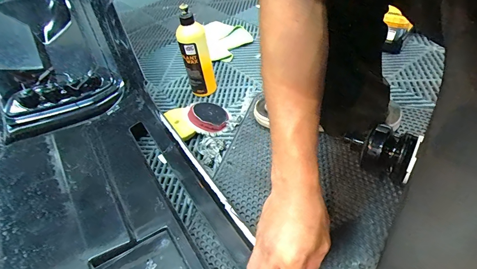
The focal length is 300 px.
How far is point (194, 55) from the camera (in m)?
0.658
